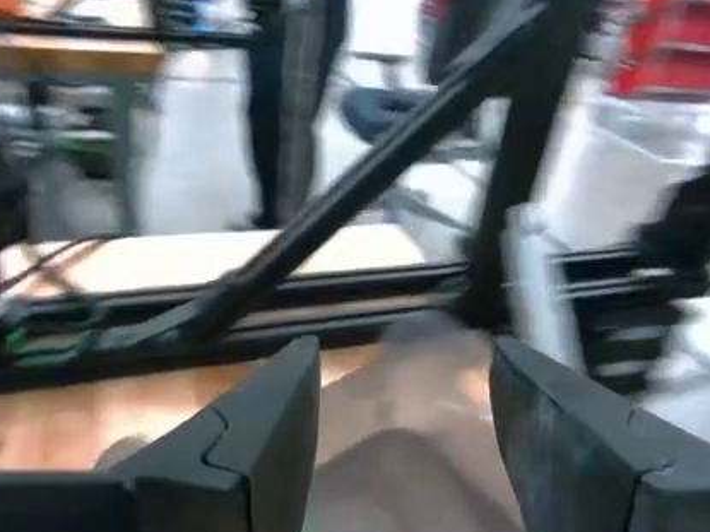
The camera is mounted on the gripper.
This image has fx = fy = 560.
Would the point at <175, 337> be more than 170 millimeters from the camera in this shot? Yes.
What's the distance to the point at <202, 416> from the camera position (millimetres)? ~71 millimeters.
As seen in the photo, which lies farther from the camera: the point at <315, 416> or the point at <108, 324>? The point at <108, 324>.
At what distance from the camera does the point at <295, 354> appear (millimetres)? ~95 millimeters.
